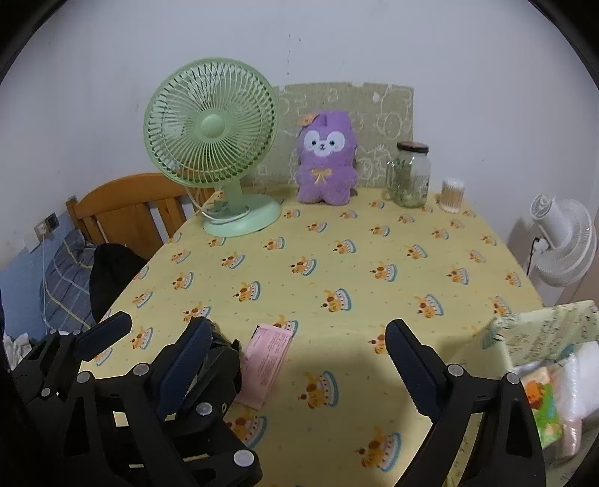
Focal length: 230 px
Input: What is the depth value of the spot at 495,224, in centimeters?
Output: 53.8
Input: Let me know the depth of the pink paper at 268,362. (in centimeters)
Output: 20.9
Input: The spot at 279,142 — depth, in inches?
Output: 21.3
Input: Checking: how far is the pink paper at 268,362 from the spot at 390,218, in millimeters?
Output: 358
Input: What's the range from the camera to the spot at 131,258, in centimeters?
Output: 68.5
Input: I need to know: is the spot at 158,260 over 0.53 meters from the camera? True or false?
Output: False.
